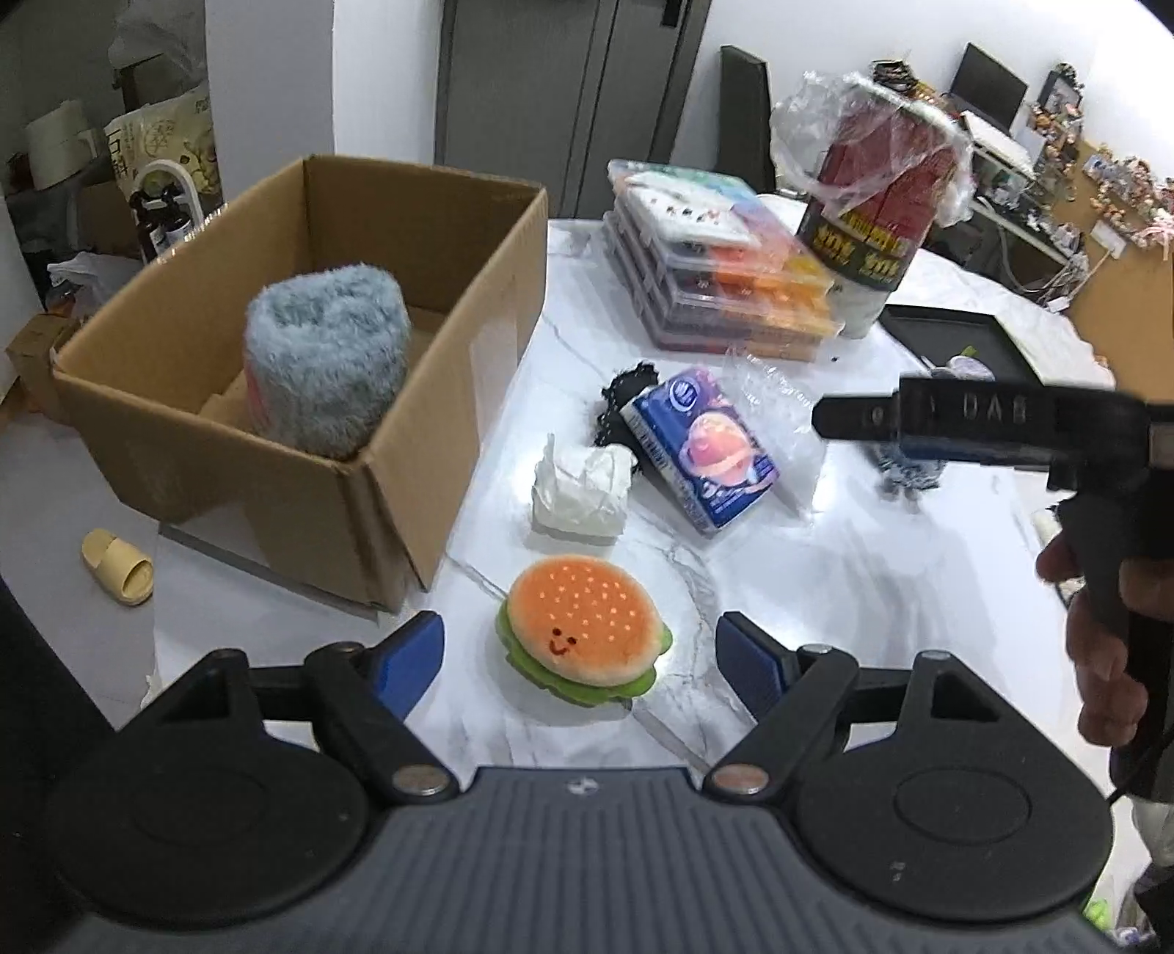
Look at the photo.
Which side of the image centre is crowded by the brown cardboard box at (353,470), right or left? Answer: Left
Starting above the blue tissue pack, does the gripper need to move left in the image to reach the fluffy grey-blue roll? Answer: Yes
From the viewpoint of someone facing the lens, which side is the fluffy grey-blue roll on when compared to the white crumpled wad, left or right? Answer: Right
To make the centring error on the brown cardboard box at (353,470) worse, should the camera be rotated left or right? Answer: Right
